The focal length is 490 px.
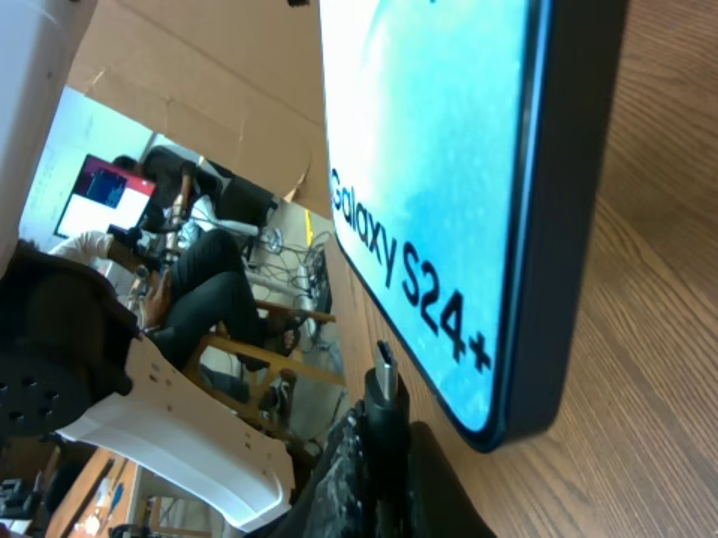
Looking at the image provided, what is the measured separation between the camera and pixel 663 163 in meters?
0.406

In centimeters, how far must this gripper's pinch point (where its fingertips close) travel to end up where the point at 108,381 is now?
25.8

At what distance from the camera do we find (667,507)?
312 mm

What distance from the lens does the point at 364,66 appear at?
7.4cm

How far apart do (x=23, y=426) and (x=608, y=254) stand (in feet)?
1.465

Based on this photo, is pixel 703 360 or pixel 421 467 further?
pixel 703 360

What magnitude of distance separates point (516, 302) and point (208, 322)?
6.134 ft

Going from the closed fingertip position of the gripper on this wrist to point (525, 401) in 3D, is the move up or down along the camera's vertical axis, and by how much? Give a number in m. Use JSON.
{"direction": "up", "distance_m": 0.021}

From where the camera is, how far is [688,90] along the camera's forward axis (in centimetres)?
41.0

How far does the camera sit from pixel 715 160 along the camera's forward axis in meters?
0.368

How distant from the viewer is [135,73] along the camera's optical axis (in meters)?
0.720

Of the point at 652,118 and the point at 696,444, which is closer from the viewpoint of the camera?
the point at 696,444

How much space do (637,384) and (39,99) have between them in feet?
1.357

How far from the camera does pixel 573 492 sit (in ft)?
1.219

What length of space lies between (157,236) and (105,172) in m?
0.428

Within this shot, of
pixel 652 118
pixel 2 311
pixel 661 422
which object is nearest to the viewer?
pixel 2 311

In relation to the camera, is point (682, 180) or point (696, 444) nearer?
point (696, 444)

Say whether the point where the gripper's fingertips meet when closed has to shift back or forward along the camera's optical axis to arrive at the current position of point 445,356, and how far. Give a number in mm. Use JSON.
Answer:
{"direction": "back", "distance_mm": 36}

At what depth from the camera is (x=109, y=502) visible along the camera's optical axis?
4.998 ft

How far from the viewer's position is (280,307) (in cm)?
238.6

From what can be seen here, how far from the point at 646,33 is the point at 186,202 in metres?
3.308

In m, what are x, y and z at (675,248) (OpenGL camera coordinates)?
(0.257, 0.016, -0.371)

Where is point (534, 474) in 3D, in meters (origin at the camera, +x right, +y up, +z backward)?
(0.152, -0.178, -0.406)

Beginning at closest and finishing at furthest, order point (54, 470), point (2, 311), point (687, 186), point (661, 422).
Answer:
point (2, 311) → point (661, 422) → point (687, 186) → point (54, 470)

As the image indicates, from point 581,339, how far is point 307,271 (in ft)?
8.828

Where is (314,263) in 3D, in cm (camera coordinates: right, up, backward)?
(-26.0, 3.2, -299.0)

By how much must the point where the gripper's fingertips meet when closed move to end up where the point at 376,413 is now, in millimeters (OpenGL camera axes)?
(-5, 9, 11)
